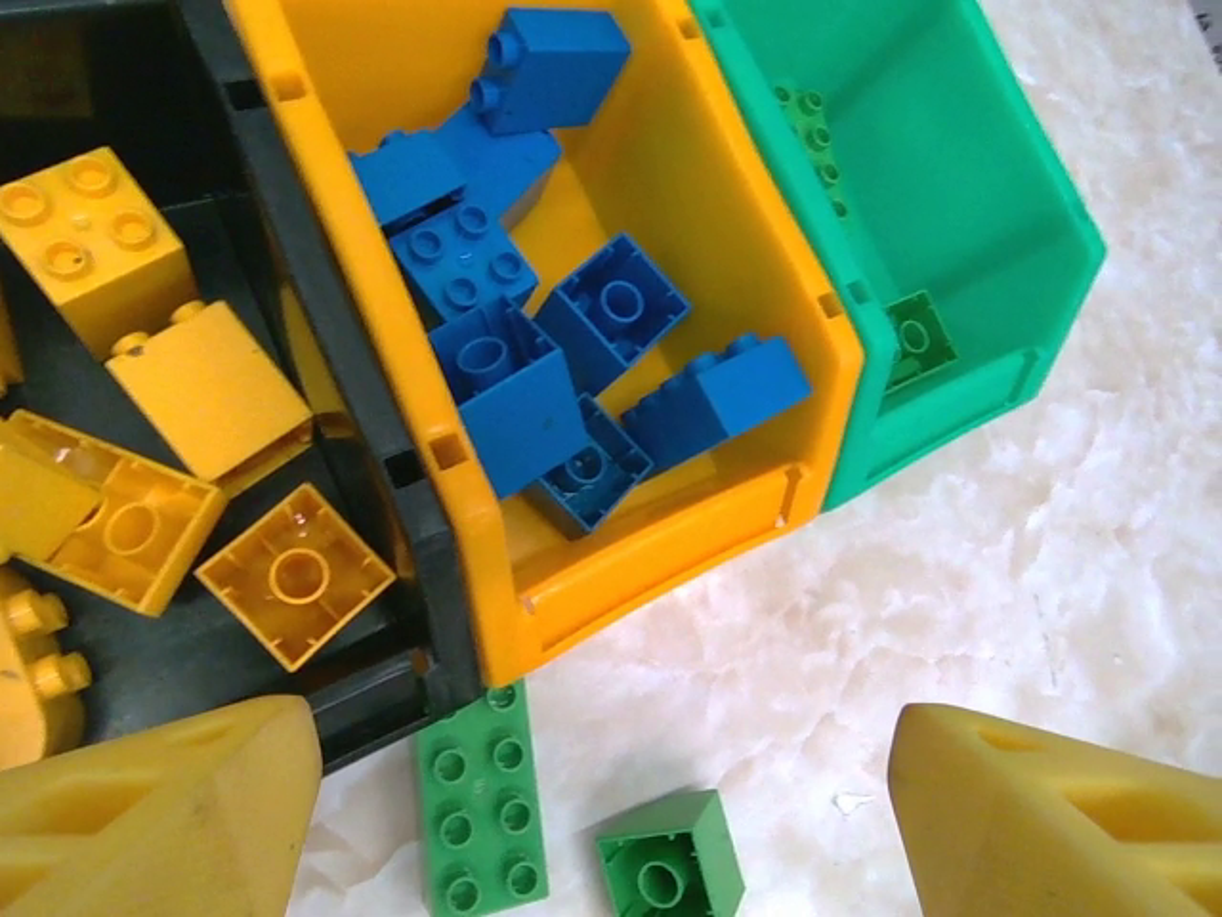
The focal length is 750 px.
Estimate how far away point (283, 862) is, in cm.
8.6
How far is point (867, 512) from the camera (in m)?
0.293
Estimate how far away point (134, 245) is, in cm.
17.9
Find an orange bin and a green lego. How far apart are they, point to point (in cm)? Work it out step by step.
Orange bin: pixel (663, 170), depth: about 23.3 cm
Green lego: pixel (669, 858), depth: about 21.7 cm
Gap across the image: about 20.6 cm
Depth gap = 23.3 - 21.7 = 1.6 cm
Straight-line distance = sqrt(gap across the image^2 + depth gap^2) = sqrt(20.6^2 + 1.6^2) = 20.7 cm
